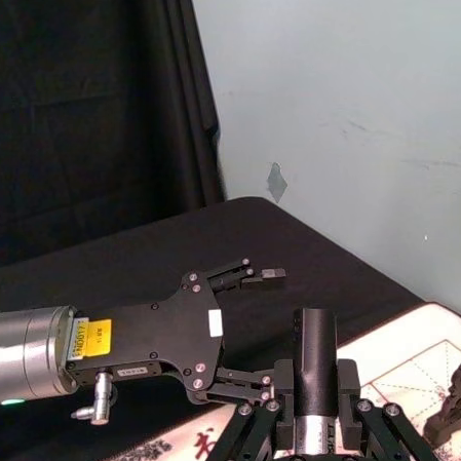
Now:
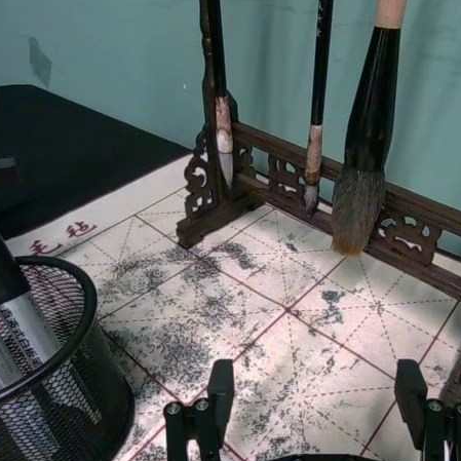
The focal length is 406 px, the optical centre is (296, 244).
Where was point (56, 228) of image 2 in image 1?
hidden
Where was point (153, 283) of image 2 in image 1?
out of view
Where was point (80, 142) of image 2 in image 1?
[309, 272]
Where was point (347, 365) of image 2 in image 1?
out of view
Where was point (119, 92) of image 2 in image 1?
[348, 224]
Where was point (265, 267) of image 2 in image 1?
out of view
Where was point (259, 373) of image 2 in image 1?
out of view
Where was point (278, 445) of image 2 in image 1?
out of view
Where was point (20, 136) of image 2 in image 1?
[256, 257]
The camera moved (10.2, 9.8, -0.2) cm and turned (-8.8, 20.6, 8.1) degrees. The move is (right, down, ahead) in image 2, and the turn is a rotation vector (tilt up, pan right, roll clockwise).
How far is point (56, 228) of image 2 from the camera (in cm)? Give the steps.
In image 1: hidden, so can't triangulate
Depth by eye ≈ 37.9 cm
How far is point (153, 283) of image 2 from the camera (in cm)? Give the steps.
In image 1: out of view, so can't triangulate
Depth by eye ≈ 32.6 cm
